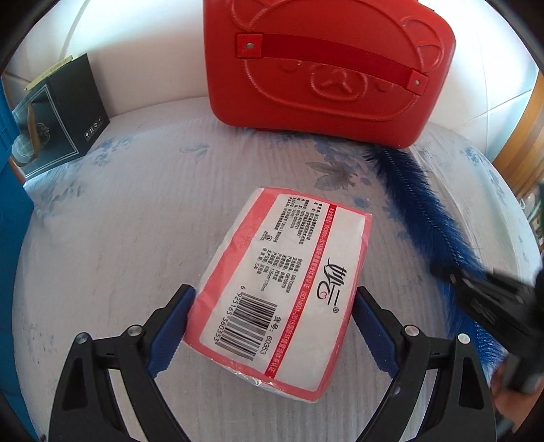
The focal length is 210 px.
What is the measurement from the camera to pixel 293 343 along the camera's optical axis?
0.09 meters

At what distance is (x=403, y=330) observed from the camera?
6.8cm

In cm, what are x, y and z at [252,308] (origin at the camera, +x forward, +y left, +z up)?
(9.7, 1.0, -3.9)

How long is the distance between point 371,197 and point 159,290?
0.749 feet

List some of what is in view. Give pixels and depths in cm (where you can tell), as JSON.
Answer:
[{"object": "strip", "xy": [418, 207]}, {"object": "floral bedsheet", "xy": [136, 211], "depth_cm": 18.4}, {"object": "red case", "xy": [326, 65], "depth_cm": 16.6}, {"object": "dark box", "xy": [58, 112]}]

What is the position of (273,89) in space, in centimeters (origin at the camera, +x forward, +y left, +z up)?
(19.8, -0.2, 15.6)

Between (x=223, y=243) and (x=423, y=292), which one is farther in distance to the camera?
(x=423, y=292)

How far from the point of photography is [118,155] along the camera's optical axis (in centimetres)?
23.0

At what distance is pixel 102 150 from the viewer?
0.24 meters

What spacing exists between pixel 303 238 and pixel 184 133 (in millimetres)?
241

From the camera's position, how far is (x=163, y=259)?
161 millimetres

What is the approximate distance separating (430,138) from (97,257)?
0.58 metres

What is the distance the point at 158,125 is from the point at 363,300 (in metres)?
0.35

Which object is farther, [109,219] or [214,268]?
[109,219]

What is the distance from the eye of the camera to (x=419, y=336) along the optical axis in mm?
62

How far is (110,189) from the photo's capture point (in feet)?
0.65

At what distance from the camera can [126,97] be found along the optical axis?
28.9 centimetres

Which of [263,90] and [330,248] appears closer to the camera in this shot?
[330,248]
